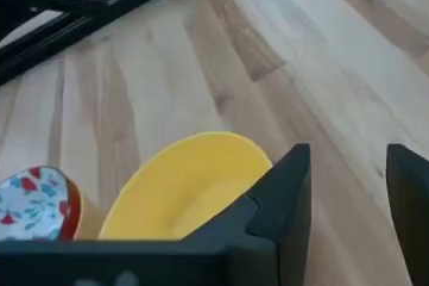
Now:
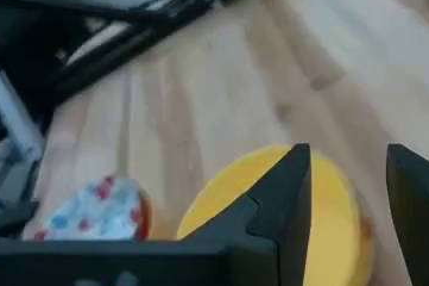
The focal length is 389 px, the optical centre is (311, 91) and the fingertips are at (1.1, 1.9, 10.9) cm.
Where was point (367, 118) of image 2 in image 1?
[303, 107]
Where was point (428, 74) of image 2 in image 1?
[362, 64]
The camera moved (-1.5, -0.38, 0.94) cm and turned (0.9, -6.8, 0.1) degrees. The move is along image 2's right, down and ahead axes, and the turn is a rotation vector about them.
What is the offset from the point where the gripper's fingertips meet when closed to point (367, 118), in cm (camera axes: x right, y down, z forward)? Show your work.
In image 1: (303, 107)
Lens distortion: small
Without the rotation = (303, 107) rotated by (-0.9, 6.8, -0.1) degrees = (349, 113)
Shift in x = 349 - 367 = -18 px
Pixels from centre = 349 - 311 = 38 px
Depth = (focal length * move right - pixels from centre * move ahead) / shift = (389 * (-1.5) - 38 * 0.94) / (-18) = (-583.5 - 35.72) / (-18) = -619.22 / (-18) = 34.4 cm
Right of the camera = (x - centre x) * depth / focal length = (367 - 311) * 34.4 / 389 = 5.0 cm
Down from the camera = (y - centre y) * depth / focal length = (118 - 91) * 34.4 / 389 = 2.4 cm
From the fingertips = (right, down, depth) - fingertips = (5.0, 2.4, 34.4) - (1.1, 1.9, 10.9) = (3.9, 0.5, 23.5) cm
Would the fingertips close on that exact spot? no
